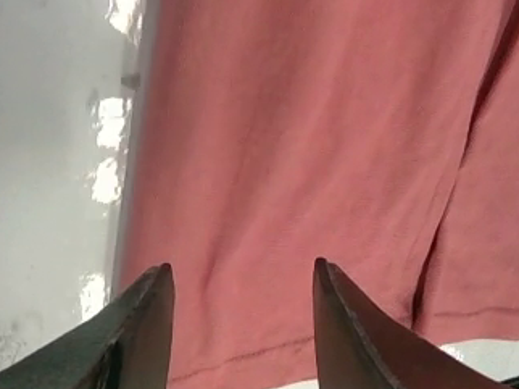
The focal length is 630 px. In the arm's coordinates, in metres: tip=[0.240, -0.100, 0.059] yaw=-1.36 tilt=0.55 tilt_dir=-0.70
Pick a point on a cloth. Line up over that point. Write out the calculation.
Cloth: at (439, 16)
Going straight down, the gripper lands at: (163, 176)
Gap right in the image ≈ 0.096 m
Gap up in the image ≈ 0.037 m
Image right, in the arm's axes = (cos(yaw), sin(yaw)) = (cos(-1.36), sin(-1.36)) = (0.209, -0.978)
Image up, in the arm's axes = (-sin(yaw), cos(yaw)) = (0.978, 0.209)
Move = gap right × image right + gap up × image up = 0.096 × (0.209, -0.978) + 0.037 × (0.978, 0.209) = (0.056, -0.086) m
New position = tip + move = (0.240, -0.100) + (0.056, -0.086) = (0.296, -0.186) m
Length of the move = √(0.056² + (-0.086)²) = 0.103 m
Already lined up (within 0.02 m)? 0.103 ≥ 0.02, so no
